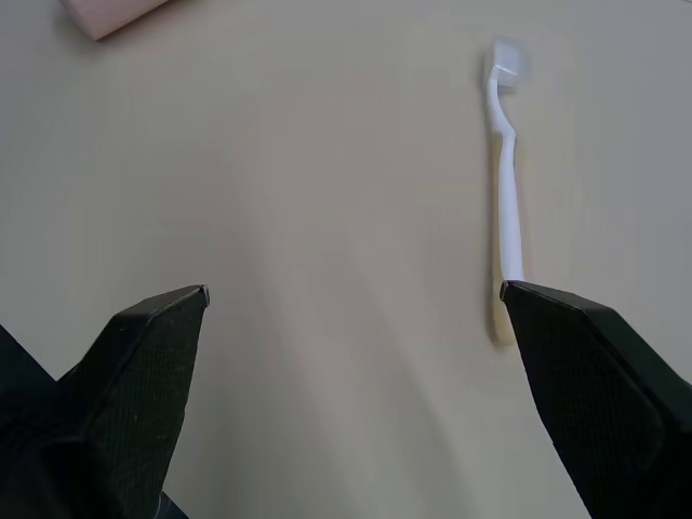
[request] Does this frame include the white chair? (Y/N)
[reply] N
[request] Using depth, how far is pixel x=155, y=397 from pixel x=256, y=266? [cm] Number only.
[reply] 13.4
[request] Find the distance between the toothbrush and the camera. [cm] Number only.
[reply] 20.2
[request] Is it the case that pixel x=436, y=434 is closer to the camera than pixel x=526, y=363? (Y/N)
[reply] N
